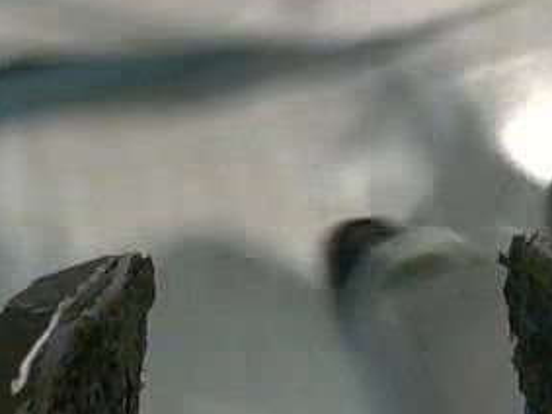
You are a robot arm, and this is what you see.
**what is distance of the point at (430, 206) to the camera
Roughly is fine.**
Around 24in.

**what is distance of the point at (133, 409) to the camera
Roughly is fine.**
Around 4in.

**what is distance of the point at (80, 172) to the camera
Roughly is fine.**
Around 25in.

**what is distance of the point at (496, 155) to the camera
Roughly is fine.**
Around 24in.

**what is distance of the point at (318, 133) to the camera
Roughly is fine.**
Around 25in.

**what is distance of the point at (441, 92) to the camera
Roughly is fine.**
Around 25in.

